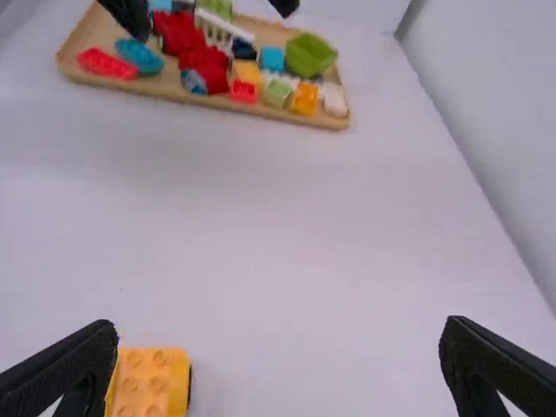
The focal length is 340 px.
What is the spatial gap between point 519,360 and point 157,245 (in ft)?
0.911

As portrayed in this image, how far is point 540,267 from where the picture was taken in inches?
16.34

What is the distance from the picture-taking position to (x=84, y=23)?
0.463m

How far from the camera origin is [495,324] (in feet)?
1.120

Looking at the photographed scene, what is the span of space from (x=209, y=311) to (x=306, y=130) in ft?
0.916

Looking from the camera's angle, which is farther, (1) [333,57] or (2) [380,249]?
(1) [333,57]

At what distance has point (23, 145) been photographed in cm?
32.5

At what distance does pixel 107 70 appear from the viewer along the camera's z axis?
40.3 cm

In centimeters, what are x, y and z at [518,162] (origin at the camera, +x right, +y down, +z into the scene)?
(32.8, -6.8, 46.3)

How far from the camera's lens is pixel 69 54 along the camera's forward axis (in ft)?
1.377

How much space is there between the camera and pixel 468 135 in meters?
0.555

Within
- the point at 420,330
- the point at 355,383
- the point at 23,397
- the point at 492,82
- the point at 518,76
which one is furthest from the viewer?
the point at 492,82

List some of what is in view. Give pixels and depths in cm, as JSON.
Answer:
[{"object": "tray", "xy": [201, 100], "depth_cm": 42.1}, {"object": "vehicle", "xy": [151, 382], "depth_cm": 21.0}]

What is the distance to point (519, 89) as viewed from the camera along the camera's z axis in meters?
0.475

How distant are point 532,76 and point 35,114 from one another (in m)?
0.614

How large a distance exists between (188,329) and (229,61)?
14.72 inches

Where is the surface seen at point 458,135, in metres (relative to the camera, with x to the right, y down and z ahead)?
(0.305, -0.130, 0.576)

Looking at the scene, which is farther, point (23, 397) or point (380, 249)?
point (380, 249)
